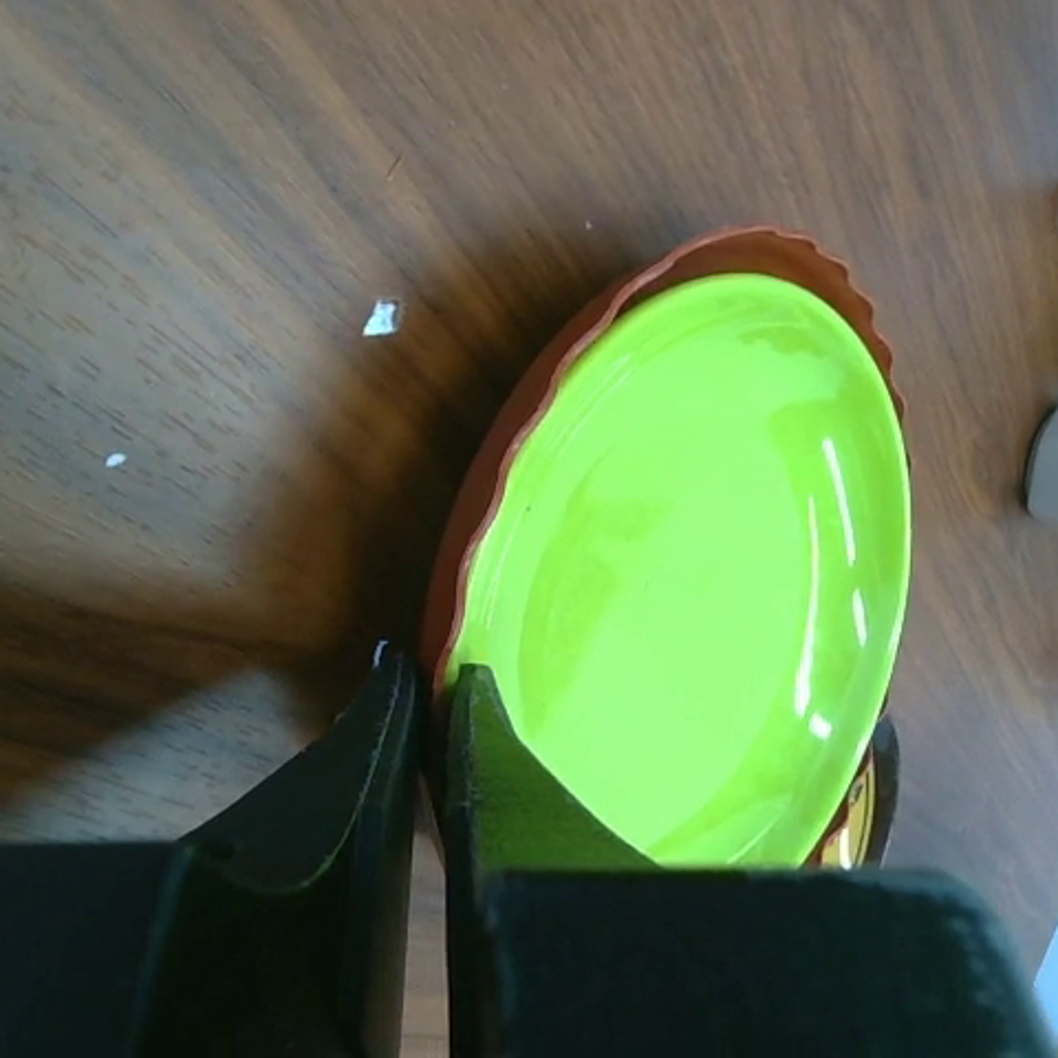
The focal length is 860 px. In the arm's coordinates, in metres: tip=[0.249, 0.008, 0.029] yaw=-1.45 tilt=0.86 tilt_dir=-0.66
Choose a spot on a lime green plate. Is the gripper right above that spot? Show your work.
Lime green plate: pixel (693, 560)
Going straight down, the gripper lands at: (367, 640)
Offset right in the image ≈ 0.073 m
Offset up in the image ≈ 0.007 m
Image right, in the arm's axes = (cos(yaw), sin(yaw)) = (cos(-1.45), sin(-1.45)) = (0.121, -0.993)
Image up, in the arm's axes = (-sin(yaw), cos(yaw)) = (0.993, 0.121)
Move = offset right · image right + offset up · image up = 0.073 · (0.121, -0.993) + 0.007 · (0.993, 0.121) = (0.016, -0.072) m
Goal = tip + move = (0.249, 0.008) + (0.016, -0.072) = (0.265, -0.064) m
Length of the move = √(0.016² + (-0.072)²) = 0.074 m
Lined up (within 0.02 m)? 0.074 ≥ 0.02, so no
